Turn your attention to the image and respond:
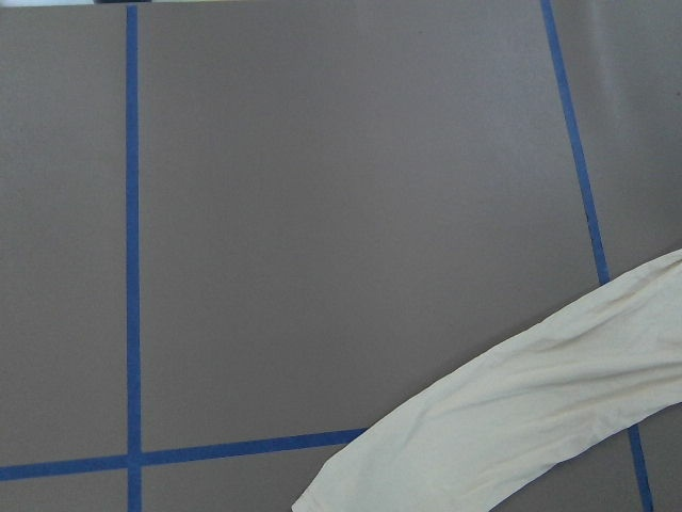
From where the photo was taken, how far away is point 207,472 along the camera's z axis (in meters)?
0.37

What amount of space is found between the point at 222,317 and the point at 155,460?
0.382 feet

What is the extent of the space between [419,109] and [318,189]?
12.3 cm

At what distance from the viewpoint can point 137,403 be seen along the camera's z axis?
0.38 metres

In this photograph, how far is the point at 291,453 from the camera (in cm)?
38.3

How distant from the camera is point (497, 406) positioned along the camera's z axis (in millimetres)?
403

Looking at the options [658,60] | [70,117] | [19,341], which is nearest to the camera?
[19,341]

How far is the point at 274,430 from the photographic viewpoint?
0.39 m

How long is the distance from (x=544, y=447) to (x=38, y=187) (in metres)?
0.46

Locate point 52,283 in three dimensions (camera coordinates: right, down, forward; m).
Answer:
(-0.229, 0.019, 0.393)

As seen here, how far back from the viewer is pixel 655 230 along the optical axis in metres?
0.45

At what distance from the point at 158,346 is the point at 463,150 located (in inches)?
12.23

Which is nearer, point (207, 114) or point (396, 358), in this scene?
point (396, 358)

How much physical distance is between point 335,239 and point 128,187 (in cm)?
17.8

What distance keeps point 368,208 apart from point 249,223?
102 mm

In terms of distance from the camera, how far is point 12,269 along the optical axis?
1.286 ft

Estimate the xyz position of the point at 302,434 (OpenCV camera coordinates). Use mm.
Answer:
(-31, 137, 387)

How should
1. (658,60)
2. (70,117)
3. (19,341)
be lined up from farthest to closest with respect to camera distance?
(658,60) → (70,117) → (19,341)

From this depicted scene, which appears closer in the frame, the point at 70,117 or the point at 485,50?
the point at 70,117

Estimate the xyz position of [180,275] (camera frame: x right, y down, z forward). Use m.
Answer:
(-0.131, 0.014, 0.404)

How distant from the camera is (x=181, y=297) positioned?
0.40 m

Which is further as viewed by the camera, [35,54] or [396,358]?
[35,54]

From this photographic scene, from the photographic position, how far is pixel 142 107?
1.414 ft
